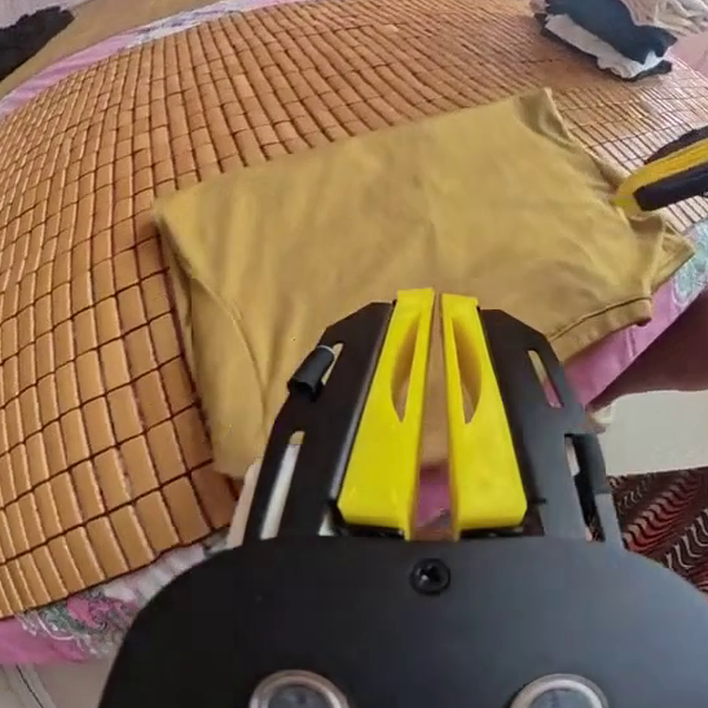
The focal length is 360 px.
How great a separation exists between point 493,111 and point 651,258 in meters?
0.26

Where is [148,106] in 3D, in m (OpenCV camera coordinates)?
(-0.312, -0.317, 0.401)

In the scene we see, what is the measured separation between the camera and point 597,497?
5.9cm

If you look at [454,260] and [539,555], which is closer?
[539,555]

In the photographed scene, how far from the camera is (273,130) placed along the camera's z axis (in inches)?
14.25

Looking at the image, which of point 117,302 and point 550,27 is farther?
point 550,27

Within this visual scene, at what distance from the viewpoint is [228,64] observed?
0.44m

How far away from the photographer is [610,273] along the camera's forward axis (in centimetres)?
26.5

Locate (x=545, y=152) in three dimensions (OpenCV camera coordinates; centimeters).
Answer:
(20.8, -22.5, 32.5)

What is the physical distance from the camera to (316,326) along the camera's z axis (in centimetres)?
26.2

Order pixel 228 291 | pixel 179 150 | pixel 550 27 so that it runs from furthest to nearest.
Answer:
pixel 550 27 → pixel 179 150 → pixel 228 291

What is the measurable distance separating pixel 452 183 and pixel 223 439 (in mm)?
290

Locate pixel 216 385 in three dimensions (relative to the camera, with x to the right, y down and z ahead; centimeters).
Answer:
(-8.8, 2.1, 23.2)

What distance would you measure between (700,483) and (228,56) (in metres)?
0.89

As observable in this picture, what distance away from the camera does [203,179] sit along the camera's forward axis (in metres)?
0.33

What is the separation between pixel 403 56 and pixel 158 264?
1.495 feet

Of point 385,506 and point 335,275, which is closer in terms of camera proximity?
point 385,506

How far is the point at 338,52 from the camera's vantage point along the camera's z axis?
1.433ft

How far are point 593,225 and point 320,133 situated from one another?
1.003 feet

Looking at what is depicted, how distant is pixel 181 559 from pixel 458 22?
877mm

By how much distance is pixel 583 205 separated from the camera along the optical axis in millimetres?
295

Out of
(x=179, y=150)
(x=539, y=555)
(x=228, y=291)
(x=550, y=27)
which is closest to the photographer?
(x=539, y=555)

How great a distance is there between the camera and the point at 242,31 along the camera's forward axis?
0.49 m
